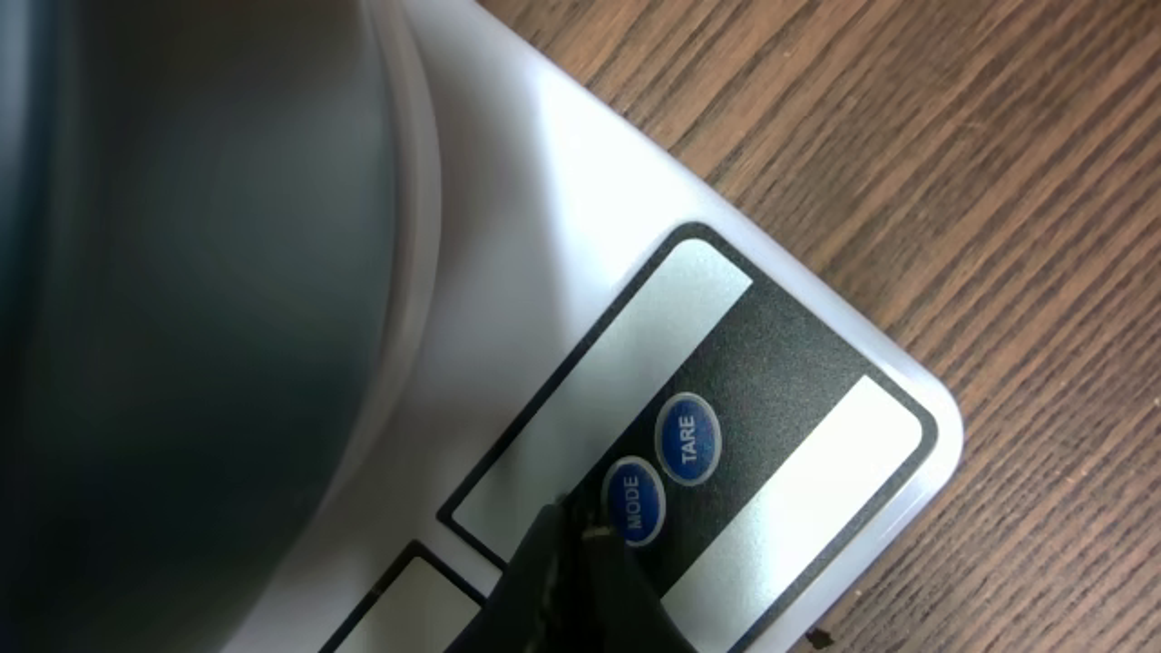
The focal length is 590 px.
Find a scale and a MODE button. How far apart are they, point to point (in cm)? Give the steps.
Scale: at (546, 202), depth ~ 10.1 cm
MODE button: at (634, 503), depth ~ 10.1 cm
Gap across the image ~ 5.4 cm
Depth gap = 10.1 - 10.1 = 0.0 cm
Total distance = sqrt(gap across the image**2 + depth gap**2) = sqrt(5.4**2 + 0.0**2) = 5.4 cm
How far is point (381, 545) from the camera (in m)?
0.105
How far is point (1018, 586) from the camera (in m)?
0.107
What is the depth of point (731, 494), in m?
0.100
